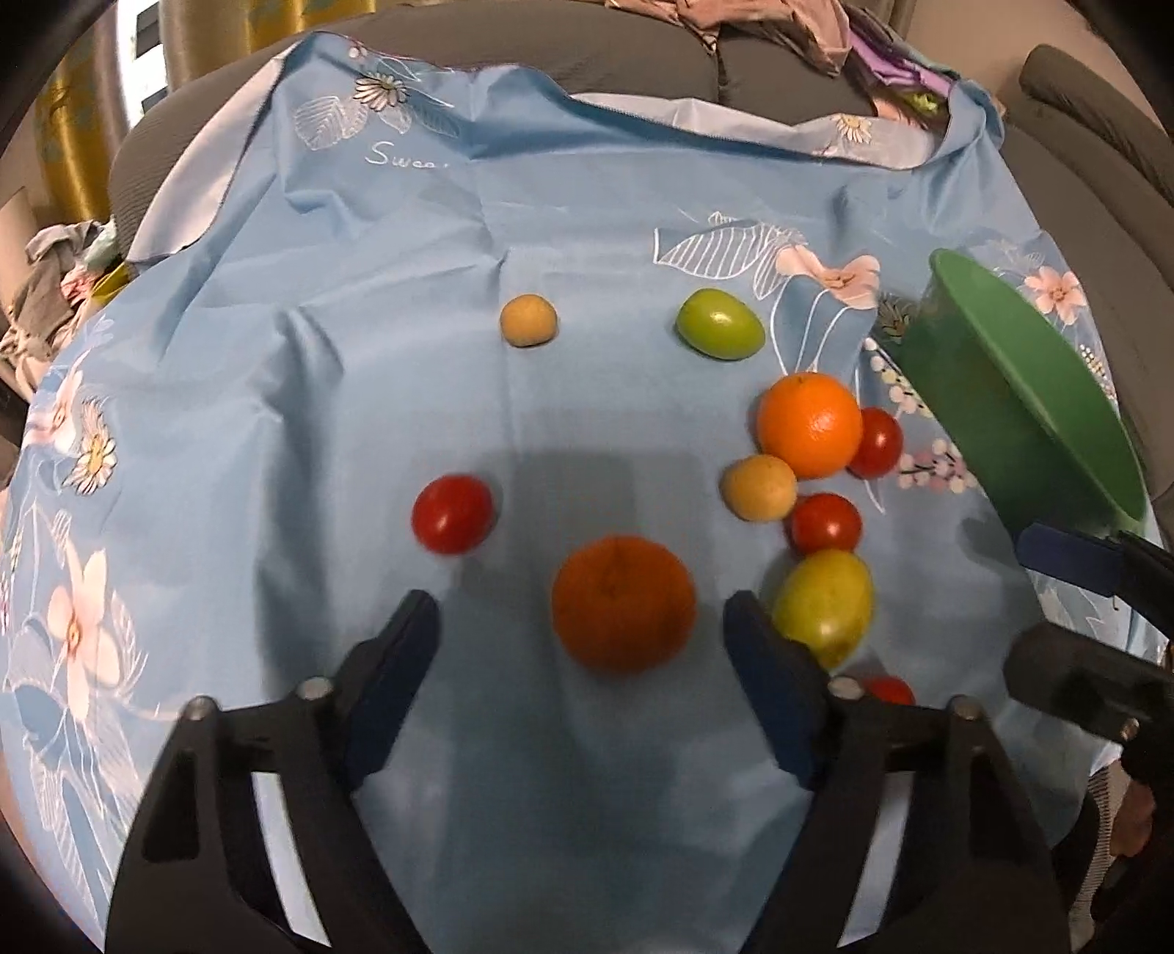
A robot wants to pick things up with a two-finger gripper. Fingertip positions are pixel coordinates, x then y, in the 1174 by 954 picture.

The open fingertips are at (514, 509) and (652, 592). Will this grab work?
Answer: No

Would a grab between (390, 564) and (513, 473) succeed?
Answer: Yes

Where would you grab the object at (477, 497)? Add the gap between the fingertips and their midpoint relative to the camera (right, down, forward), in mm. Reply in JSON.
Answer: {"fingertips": [[409, 492], [508, 553]], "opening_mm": 44, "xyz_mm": [-46, 15, 150]}

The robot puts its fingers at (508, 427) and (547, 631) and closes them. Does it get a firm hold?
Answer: No

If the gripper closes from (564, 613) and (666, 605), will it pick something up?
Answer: No

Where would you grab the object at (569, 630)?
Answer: [[528, 569], [707, 662]]

